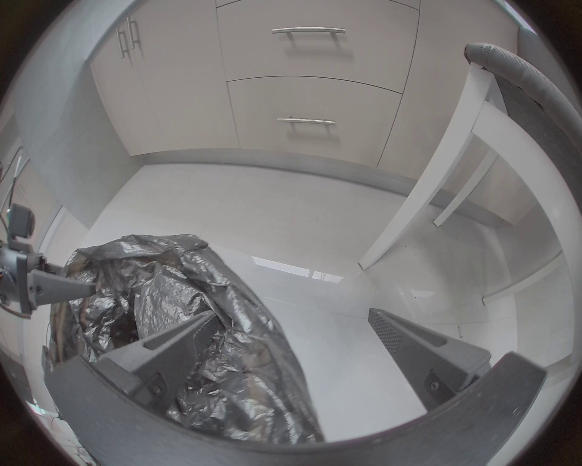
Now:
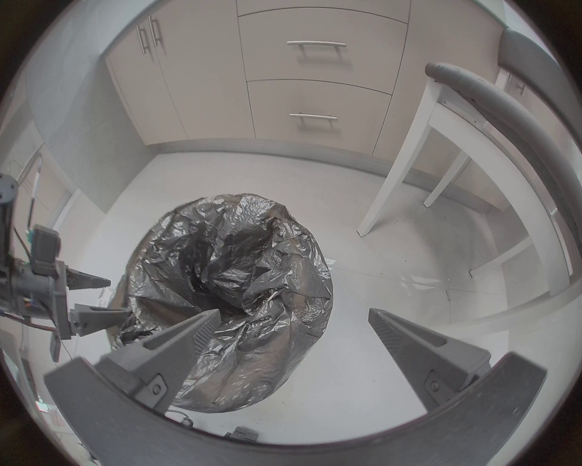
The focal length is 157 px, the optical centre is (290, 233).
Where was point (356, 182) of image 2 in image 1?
[357, 198]
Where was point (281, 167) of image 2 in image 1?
[270, 181]
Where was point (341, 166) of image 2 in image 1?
[340, 179]
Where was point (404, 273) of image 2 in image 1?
[413, 312]
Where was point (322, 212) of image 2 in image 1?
[316, 238]
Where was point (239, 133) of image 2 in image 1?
[223, 142]
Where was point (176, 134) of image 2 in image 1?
[158, 144]
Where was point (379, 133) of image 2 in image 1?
[386, 141]
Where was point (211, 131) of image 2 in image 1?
[193, 141]
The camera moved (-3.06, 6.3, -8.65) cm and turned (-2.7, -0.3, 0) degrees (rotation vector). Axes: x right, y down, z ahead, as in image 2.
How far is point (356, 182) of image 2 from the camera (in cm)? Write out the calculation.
Same point in image 1: (357, 198)
Lens distortion: small
Without the rotation = (357, 198) rotated by (2.7, 0.3, 0) degrees = (359, 190)
Parallax in y = 190 − 182 = 8 px, too small to triangulate
Estimated depth ≈ 58.3 cm
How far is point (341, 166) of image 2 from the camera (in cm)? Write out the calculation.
Same point in image 1: (340, 179)
Lens distortion: small
Without the rotation = (340, 179) rotated by (2.7, 0.3, 0) degrees = (342, 170)
Parallax in y = 170 − 166 = 4 px, too small to triangulate
Estimated depth ≈ 63.4 cm
